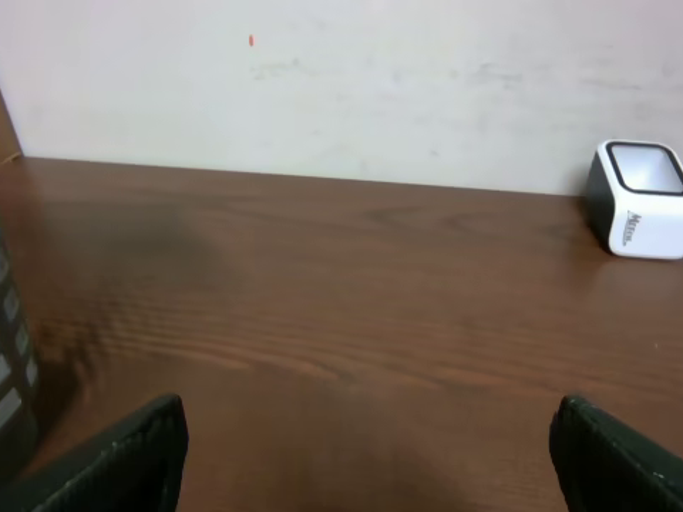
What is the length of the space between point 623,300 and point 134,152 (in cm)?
62.9

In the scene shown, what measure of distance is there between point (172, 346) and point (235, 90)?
365 millimetres

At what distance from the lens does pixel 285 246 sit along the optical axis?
18.83 inches

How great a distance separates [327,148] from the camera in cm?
61.3

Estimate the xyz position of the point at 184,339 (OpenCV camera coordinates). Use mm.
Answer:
(-120, 64, 361)

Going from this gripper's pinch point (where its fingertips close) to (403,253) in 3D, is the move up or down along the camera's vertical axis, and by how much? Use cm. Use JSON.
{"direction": "up", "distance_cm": 3.6}

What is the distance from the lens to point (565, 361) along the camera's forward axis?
0.337 m

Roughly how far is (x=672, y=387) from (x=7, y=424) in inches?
16.40

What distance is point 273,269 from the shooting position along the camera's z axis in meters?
0.445

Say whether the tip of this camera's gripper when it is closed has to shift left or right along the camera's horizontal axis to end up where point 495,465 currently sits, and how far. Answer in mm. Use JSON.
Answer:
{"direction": "right", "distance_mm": 87}

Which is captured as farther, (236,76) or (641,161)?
(236,76)

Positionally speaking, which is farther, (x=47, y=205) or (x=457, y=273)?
(x=47, y=205)

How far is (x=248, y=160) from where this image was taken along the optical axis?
2.097ft

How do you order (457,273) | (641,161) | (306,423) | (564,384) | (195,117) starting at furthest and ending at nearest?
(195,117)
(641,161)
(457,273)
(564,384)
(306,423)

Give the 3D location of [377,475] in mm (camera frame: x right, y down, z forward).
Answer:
(21, 126, 262)

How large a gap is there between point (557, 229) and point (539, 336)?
199mm

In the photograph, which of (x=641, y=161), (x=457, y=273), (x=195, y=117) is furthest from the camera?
(x=195, y=117)

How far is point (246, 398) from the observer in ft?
1.022

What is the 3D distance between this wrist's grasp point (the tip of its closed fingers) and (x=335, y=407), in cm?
22.0

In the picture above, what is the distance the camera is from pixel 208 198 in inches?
22.65

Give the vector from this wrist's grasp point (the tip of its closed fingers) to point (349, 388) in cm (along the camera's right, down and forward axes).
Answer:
(0.1, 5.8, 22.3)

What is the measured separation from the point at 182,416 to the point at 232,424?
211 mm

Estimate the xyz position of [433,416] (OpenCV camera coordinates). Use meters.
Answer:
(0.060, 0.104, 0.298)

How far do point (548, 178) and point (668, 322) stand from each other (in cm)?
26.1

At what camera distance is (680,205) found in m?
0.435

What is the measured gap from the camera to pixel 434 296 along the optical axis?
40.7 centimetres

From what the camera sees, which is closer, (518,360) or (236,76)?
(518,360)
